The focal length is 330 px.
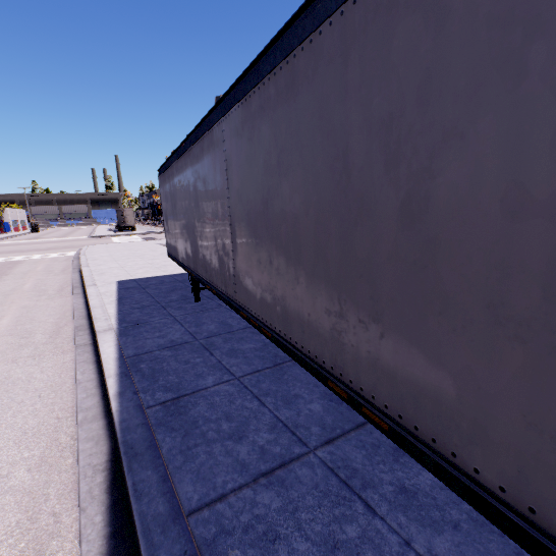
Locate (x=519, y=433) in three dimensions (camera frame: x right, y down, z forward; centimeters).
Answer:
(101, 65, 133)

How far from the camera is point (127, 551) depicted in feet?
8.22

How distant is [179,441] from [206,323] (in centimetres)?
374

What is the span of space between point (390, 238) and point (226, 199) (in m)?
3.13

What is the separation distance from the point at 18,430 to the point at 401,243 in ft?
16.7

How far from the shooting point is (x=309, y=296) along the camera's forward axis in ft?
9.17

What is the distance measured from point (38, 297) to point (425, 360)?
1303 cm

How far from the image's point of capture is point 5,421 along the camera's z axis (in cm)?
438

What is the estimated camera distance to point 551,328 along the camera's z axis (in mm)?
1180

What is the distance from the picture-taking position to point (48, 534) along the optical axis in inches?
109

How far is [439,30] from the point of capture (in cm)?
144

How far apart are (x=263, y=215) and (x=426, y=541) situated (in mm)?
3045

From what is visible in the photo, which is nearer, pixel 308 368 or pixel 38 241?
pixel 308 368

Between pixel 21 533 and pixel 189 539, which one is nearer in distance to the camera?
pixel 189 539

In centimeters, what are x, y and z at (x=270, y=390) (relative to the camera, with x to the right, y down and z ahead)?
(-10, 149, 429)

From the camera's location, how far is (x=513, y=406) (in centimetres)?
134

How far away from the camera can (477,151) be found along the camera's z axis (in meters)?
1.35

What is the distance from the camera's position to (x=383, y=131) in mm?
1804

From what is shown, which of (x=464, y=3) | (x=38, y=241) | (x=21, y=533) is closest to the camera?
(x=464, y=3)

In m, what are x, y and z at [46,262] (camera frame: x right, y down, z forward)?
(-14.28, -0.97, 20.43)

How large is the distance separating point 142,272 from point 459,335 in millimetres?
13822

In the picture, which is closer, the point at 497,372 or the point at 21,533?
the point at 497,372

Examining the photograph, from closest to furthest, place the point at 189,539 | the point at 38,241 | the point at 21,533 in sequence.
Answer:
the point at 189,539
the point at 21,533
the point at 38,241
